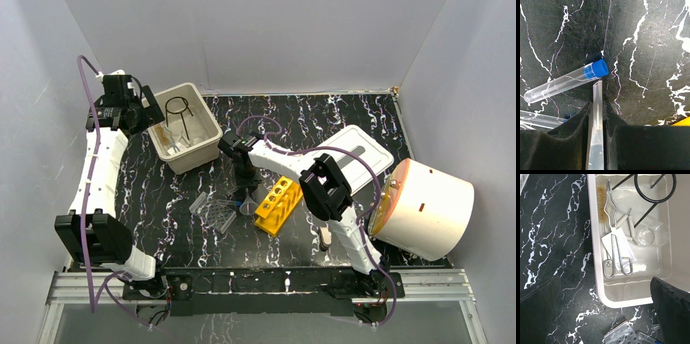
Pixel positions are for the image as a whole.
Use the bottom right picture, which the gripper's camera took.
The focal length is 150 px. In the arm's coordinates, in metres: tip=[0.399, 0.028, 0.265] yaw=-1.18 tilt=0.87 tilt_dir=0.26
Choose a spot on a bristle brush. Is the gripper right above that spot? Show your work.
Bristle brush: pixel (602, 206)
Going straight down, the gripper lands at: (595, 270)
Offset right in the image ≈ 0.028 m
Offset up in the image ≈ 0.146 m
Image right, in the arm's axes = (cos(yaw), sin(yaw)) = (cos(-1.18), sin(-1.18)) = (0.381, -0.925)
Image up, in the arm's axes = (-sin(yaw), cos(yaw)) = (0.925, 0.381)
Move = offset right × image right + offset up × image up = 0.028 × (0.381, -0.925) + 0.146 × (0.925, 0.381) = (0.146, 0.030) m
Goal = tip + move = (0.399, 0.028) + (0.146, 0.030) = (0.545, 0.058) m
Distance to move = √(0.146² + 0.030²) = 0.149 m
Lined up (within 0.02 m)? 0.149 ≥ 0.02, so no
